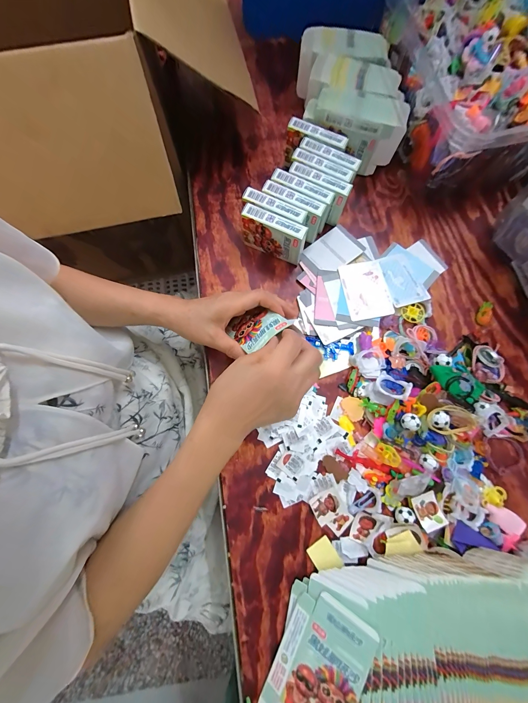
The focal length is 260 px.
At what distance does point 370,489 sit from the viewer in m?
0.338

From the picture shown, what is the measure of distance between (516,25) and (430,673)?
834 millimetres

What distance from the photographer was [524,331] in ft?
1.323

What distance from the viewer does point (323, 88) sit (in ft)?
1.286

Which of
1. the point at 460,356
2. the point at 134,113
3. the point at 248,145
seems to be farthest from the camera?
the point at 248,145

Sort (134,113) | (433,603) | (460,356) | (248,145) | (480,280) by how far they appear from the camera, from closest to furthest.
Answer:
(433,603)
(134,113)
(460,356)
(480,280)
(248,145)

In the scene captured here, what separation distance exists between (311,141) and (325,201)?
0.103 meters

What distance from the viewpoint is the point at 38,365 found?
0.208 m

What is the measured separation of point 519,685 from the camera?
24.5 cm

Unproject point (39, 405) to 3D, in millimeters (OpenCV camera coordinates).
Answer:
(-169, 40, 199)

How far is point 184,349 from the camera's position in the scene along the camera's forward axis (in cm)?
46.5

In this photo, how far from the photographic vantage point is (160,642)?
814 mm

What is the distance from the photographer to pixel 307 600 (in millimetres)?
304

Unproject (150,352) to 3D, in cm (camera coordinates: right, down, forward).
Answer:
(-18.3, 0.2, 42.6)

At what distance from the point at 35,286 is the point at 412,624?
0.489 metres

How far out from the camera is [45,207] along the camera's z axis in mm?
345

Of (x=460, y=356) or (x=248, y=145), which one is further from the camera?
(x=248, y=145)

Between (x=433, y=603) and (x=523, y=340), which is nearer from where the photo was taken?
(x=433, y=603)

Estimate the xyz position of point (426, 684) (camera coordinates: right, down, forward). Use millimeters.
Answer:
(159, 325, 259)

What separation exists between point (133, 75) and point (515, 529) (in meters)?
0.699

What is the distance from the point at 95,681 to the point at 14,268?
120.4cm

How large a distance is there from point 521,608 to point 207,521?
0.373m

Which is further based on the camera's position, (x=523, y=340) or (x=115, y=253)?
(x=115, y=253)
